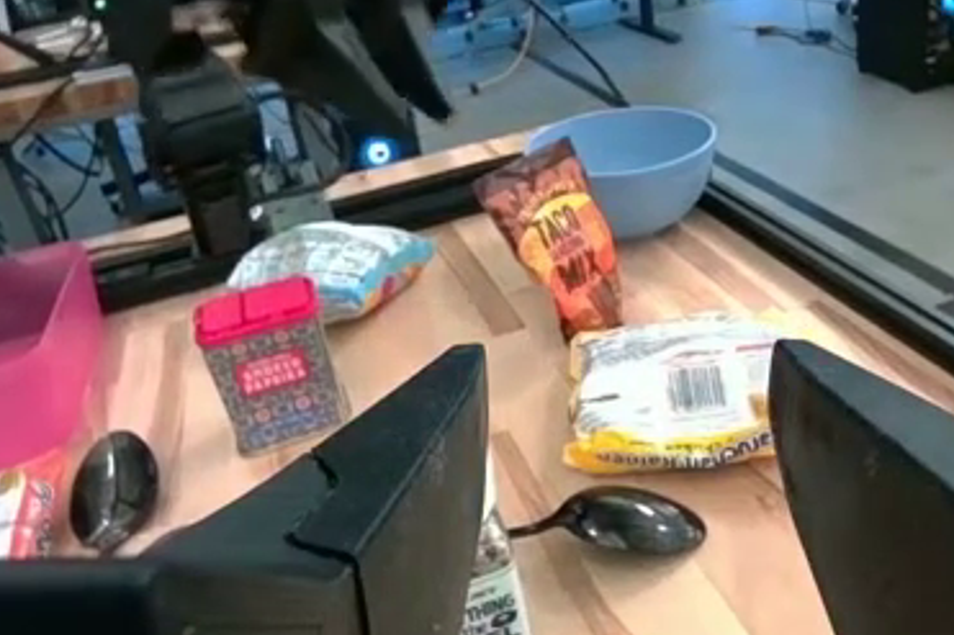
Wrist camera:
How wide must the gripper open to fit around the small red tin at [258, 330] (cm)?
6.0 cm.
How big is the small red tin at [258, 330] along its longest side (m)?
0.088 m.
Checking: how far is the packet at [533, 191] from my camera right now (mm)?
516 mm.
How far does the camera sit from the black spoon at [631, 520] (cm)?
36.9 cm.
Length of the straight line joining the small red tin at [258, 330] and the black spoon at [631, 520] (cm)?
22.1 cm.
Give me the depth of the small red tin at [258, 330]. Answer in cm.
44.6 cm.
